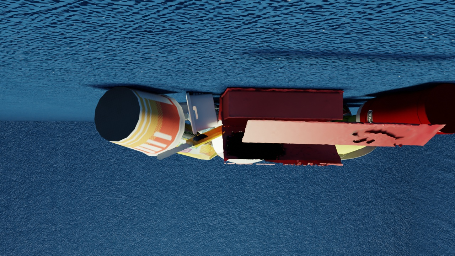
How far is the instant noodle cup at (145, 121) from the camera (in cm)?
59.4
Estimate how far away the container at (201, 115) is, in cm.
67.0
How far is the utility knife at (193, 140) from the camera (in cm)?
61.7
